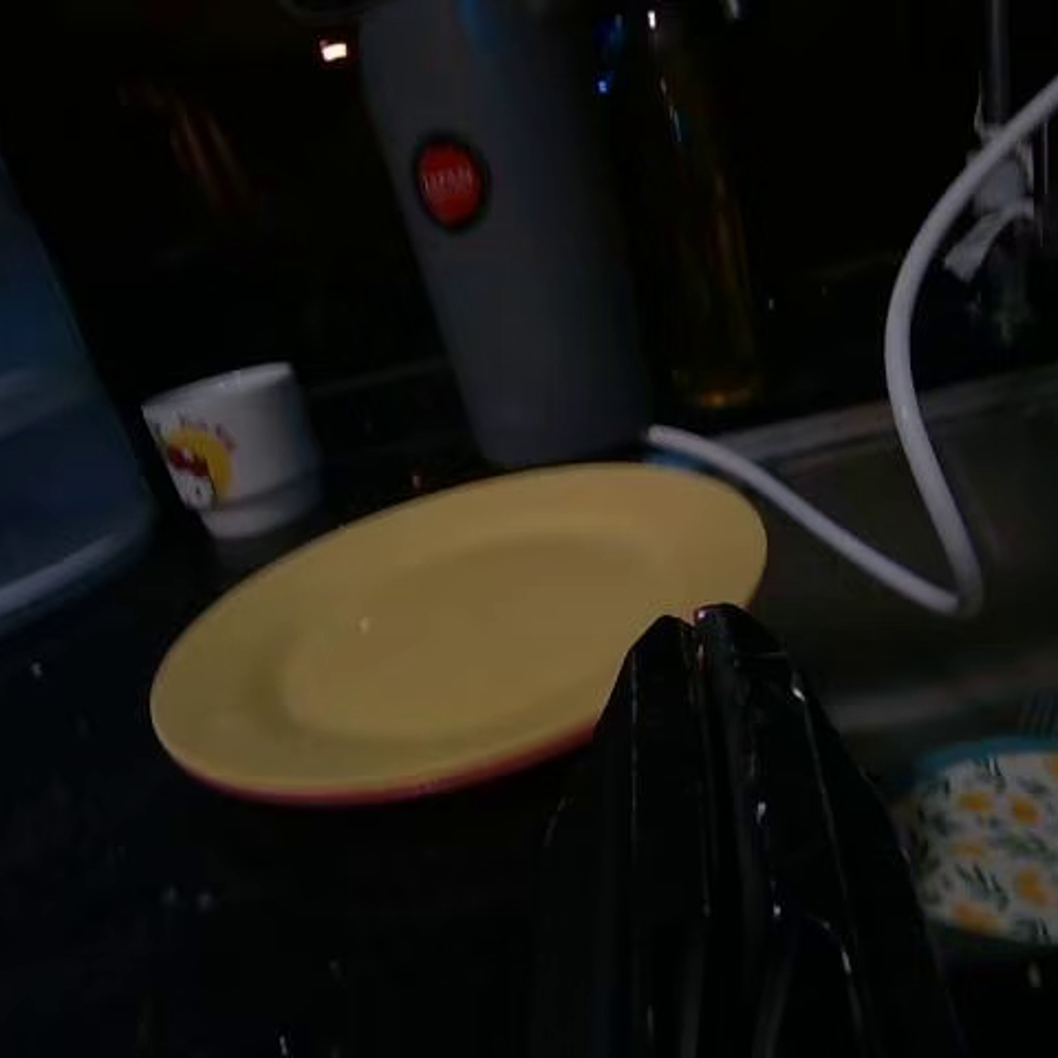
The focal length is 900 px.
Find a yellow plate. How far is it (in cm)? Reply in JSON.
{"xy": [435, 649], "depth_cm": 32.7}
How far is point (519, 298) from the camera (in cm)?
48.4
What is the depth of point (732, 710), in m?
0.081
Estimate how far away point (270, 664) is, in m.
0.331
